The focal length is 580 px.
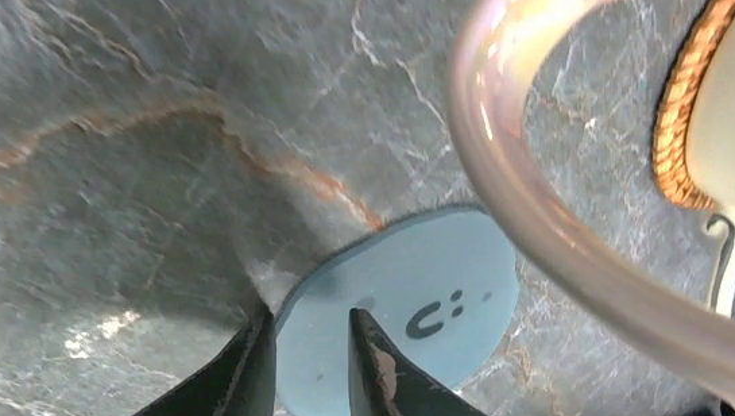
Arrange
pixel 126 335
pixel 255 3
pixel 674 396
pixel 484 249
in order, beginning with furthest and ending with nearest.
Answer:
pixel 674 396 → pixel 484 249 → pixel 126 335 → pixel 255 3

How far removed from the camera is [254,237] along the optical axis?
0.431 feet

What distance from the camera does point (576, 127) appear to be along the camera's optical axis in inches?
6.62

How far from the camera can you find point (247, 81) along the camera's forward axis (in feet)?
0.366

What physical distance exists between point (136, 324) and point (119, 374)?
1.6 cm

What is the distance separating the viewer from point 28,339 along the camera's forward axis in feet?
0.378

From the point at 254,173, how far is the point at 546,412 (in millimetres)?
205

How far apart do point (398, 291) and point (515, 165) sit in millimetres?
84

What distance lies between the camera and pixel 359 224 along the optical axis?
0.146 meters

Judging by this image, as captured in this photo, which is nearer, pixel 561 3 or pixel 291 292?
pixel 561 3

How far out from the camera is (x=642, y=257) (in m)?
0.229

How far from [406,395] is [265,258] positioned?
0.059 metres

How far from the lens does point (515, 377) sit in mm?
233

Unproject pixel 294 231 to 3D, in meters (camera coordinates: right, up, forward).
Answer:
(-0.017, -0.006, 0.137)

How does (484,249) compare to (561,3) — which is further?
(484,249)

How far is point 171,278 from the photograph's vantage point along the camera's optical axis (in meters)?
0.126

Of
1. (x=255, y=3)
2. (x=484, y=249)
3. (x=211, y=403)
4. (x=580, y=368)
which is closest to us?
(x=211, y=403)

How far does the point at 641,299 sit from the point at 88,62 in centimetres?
8.9

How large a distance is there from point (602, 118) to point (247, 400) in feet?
0.423

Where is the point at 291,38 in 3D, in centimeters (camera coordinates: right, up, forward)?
(-1.5, 3.2, 11.2)

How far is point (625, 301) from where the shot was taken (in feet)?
0.227

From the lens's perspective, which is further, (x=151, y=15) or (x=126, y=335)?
(x=126, y=335)

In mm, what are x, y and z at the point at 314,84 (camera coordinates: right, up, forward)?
(-11, 25, 119)
